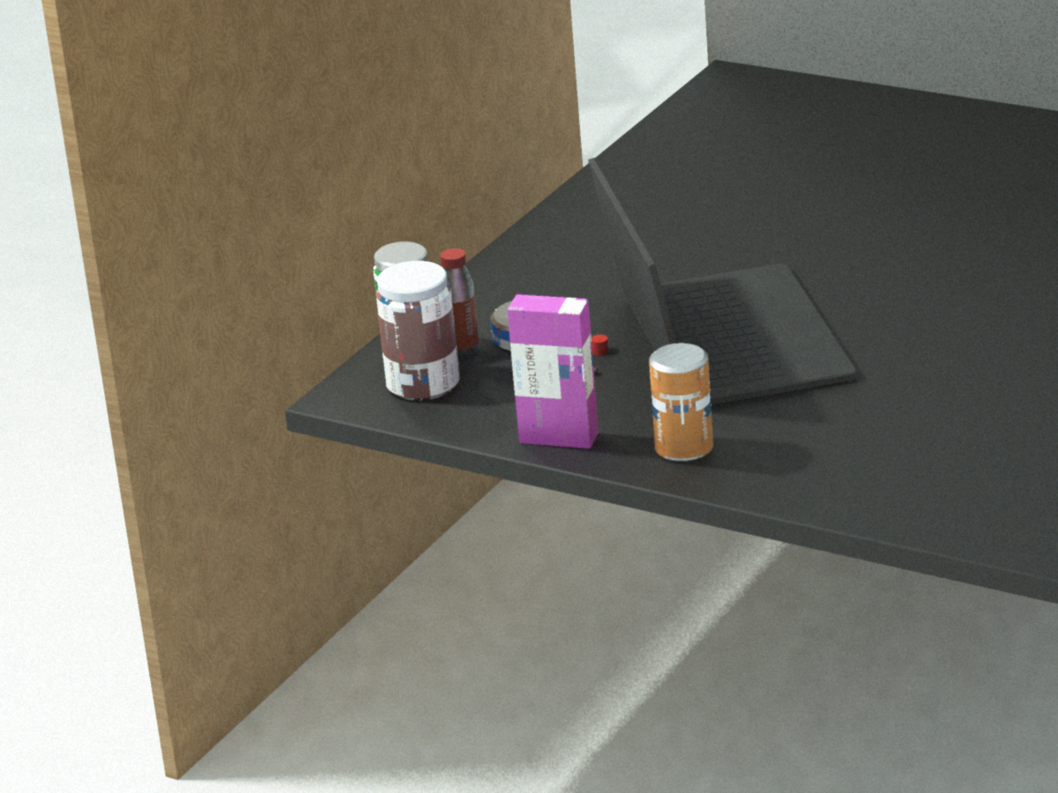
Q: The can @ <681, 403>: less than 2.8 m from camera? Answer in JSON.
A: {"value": false}
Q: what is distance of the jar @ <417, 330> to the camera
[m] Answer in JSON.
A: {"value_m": 3.84}
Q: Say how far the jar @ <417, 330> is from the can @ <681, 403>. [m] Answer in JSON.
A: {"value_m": 0.35}
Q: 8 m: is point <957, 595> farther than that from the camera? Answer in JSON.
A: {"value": false}
